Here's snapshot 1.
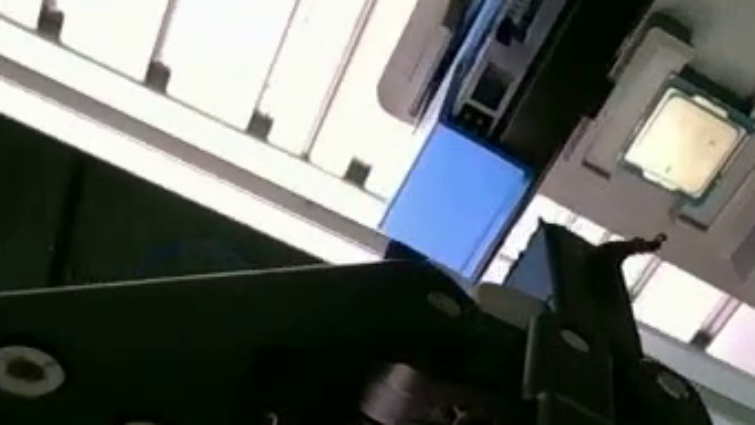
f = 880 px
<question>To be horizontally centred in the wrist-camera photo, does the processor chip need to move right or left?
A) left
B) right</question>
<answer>A) left</answer>
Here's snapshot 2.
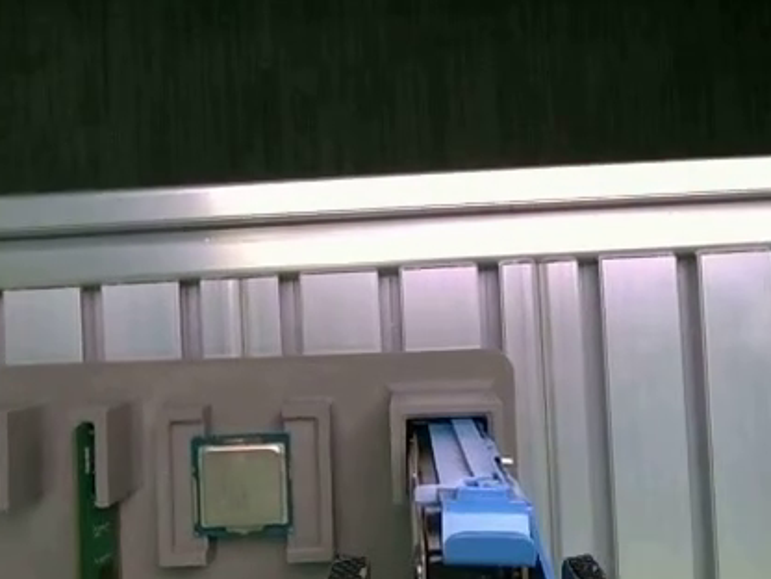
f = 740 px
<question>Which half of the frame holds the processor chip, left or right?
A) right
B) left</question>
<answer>B) left</answer>
